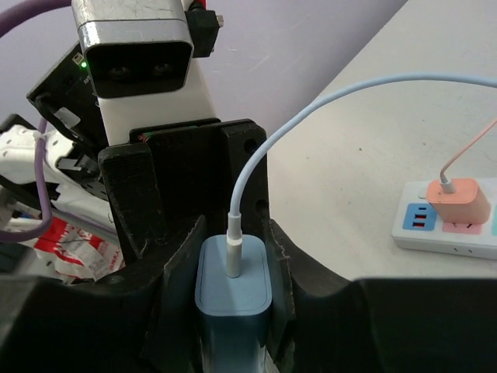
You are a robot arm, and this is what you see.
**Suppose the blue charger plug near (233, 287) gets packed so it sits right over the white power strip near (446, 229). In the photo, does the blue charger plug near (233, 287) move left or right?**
right

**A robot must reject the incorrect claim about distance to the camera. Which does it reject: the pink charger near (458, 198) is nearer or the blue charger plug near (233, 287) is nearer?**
the pink charger is nearer

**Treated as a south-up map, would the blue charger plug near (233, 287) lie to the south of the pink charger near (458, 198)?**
no

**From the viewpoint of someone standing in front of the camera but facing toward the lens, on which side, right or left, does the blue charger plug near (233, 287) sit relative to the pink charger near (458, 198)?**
right

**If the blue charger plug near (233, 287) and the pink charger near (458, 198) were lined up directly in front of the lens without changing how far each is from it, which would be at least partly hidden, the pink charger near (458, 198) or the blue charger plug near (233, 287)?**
the pink charger

